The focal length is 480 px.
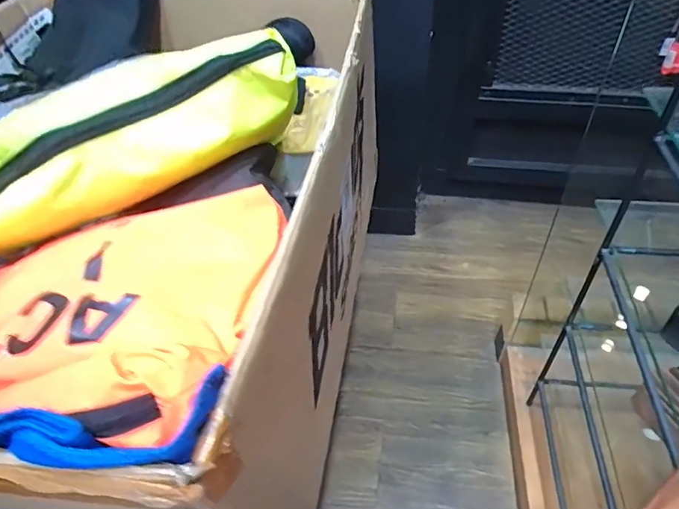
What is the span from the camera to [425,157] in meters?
1.408

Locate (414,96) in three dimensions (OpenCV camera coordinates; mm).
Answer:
(182, -375, 1143)

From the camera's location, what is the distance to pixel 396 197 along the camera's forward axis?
1314mm

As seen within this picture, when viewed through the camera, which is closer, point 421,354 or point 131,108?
point 131,108

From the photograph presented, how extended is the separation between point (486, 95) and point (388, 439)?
2.971 feet

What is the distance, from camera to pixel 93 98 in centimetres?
39.0

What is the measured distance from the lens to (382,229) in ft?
4.498

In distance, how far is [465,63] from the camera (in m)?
1.219

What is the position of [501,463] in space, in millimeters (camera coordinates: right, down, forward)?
(335, 432, 960)

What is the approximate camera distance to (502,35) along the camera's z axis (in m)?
1.152

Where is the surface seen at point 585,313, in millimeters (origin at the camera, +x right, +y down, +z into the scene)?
(529, 126, 999)

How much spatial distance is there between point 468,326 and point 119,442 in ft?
3.553

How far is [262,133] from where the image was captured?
0.405 metres

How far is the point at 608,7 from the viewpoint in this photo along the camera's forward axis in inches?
43.37

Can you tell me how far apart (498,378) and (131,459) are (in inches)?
38.75

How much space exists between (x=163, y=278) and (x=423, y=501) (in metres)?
0.832

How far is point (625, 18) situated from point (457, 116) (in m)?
0.446

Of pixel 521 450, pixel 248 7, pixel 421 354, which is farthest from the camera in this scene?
pixel 421 354

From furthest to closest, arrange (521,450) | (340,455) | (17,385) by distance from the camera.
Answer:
(340,455) > (521,450) > (17,385)

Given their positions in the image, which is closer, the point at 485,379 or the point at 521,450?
the point at 521,450

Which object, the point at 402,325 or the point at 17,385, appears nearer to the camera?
the point at 17,385

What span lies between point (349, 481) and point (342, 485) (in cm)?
1.6

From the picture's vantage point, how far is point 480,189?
1.461 metres
